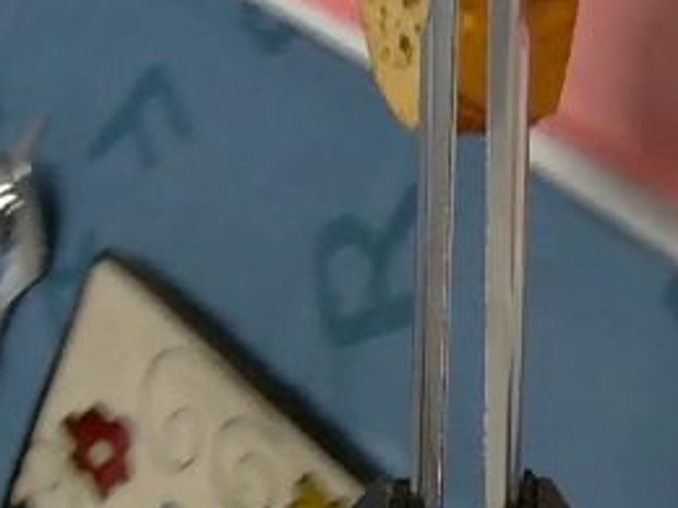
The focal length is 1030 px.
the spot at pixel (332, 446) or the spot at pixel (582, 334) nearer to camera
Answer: The spot at pixel (582, 334)
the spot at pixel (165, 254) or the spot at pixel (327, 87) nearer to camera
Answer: The spot at pixel (327, 87)
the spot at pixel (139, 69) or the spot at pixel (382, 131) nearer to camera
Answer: The spot at pixel (382, 131)
